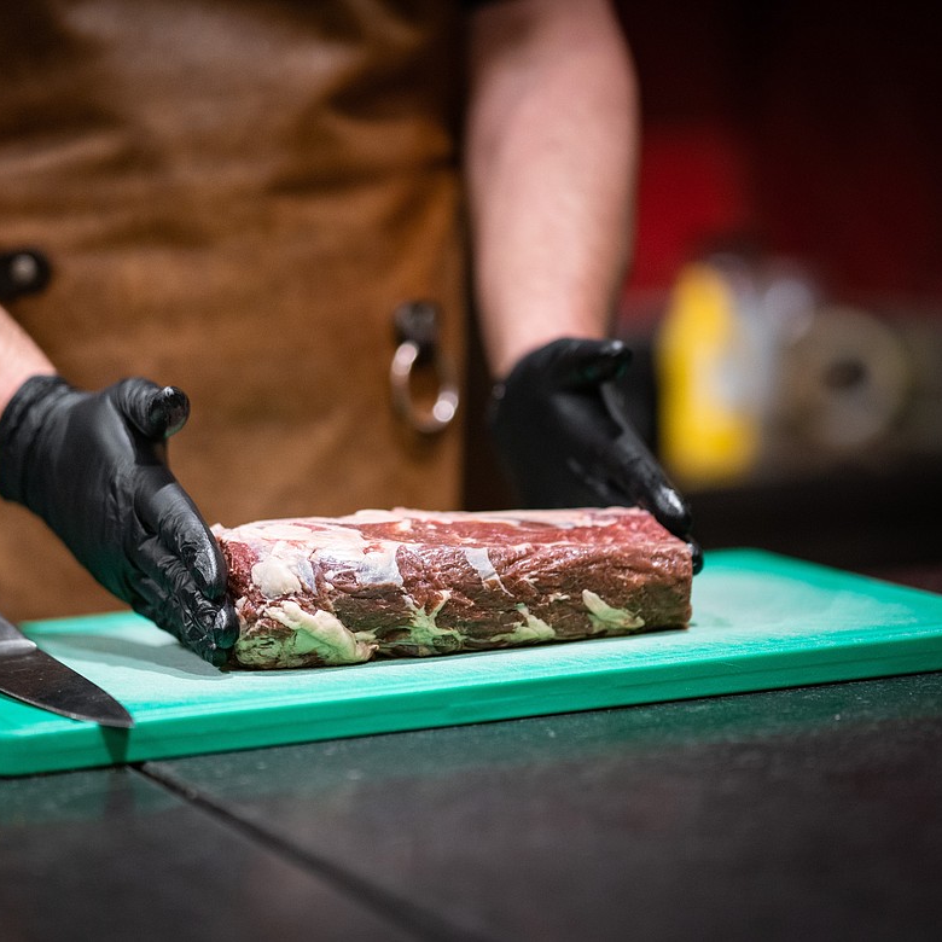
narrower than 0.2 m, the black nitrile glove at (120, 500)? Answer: Yes.
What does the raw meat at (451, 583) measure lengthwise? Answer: around 0.24 m
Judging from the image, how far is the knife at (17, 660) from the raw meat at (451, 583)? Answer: roughly 0.22 m
